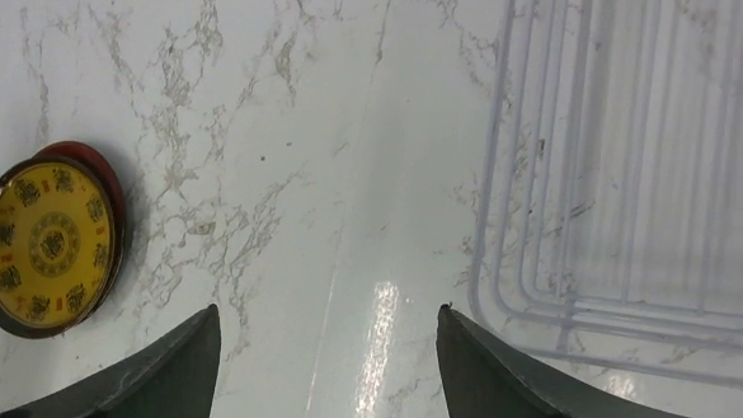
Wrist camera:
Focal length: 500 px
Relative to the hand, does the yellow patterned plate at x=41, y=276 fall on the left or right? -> left
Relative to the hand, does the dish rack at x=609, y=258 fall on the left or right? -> right
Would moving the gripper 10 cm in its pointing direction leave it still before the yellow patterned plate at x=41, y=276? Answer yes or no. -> yes
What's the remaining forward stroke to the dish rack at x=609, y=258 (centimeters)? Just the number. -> 8.4
